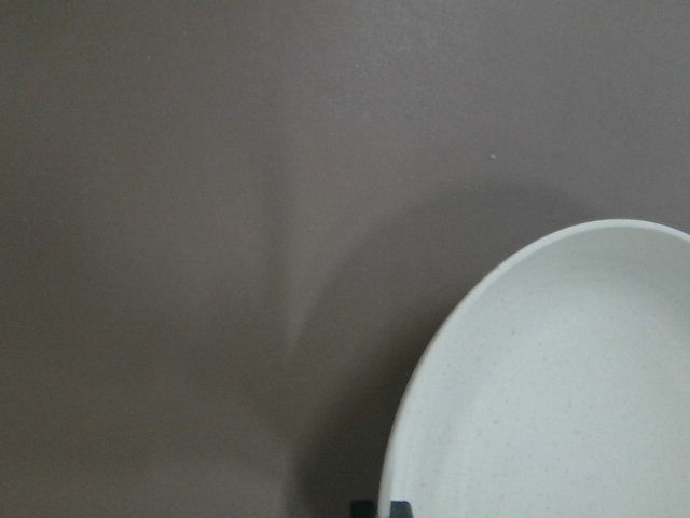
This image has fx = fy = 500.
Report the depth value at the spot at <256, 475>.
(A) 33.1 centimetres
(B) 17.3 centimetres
(B) 17.3 centimetres
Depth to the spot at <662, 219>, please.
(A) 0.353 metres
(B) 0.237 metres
(B) 0.237 metres
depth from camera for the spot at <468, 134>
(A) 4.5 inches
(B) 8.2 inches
(B) 8.2 inches
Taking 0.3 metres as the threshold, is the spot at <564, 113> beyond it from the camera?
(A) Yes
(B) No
(B) No
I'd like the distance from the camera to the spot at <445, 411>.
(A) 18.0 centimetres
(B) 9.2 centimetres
(A) 18.0 centimetres
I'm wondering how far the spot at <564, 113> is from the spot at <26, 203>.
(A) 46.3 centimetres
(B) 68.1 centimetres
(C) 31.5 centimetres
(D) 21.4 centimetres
(D) 21.4 centimetres
